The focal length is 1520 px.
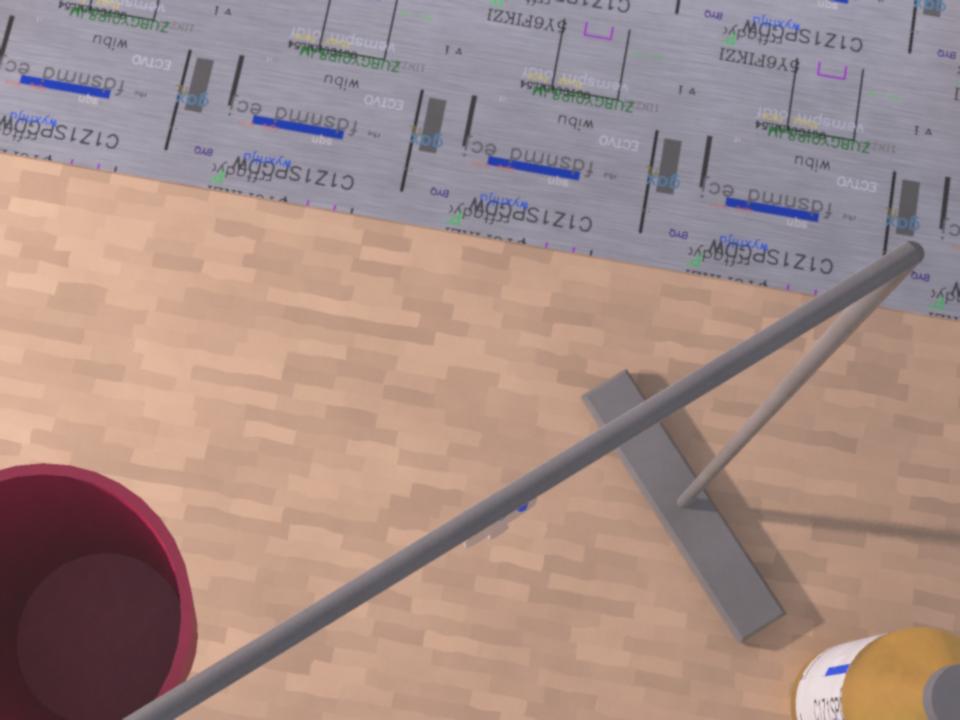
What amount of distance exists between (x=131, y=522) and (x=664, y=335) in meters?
0.498

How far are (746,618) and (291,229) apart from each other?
0.338 m

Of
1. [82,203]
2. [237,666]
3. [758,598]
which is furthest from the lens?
[82,203]

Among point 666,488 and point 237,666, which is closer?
point 237,666

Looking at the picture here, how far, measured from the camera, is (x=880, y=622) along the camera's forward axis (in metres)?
0.833

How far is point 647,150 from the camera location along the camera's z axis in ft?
5.458

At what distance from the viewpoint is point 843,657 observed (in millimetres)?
739

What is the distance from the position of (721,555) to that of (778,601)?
3.9cm

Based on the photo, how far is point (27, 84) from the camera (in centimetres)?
167.8

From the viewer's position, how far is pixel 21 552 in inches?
17.40

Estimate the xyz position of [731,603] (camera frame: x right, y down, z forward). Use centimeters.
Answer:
(13.6, 13.1, 82.3)

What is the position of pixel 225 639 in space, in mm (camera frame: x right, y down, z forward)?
(-138, 152, 829)

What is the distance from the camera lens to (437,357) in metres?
0.867

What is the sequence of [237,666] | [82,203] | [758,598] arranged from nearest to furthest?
[237,666]
[758,598]
[82,203]

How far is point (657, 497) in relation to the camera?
0.837 metres

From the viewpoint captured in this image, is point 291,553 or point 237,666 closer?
point 237,666

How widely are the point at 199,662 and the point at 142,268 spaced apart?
0.227m

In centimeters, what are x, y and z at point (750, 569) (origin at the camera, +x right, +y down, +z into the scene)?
(14.7, 11.4, 82.8)

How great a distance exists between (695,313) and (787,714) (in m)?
0.228

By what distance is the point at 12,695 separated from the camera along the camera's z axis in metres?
0.443

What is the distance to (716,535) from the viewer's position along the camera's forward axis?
0.832m

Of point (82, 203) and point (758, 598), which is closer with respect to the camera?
point (758, 598)

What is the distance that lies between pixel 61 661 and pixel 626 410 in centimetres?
44.6
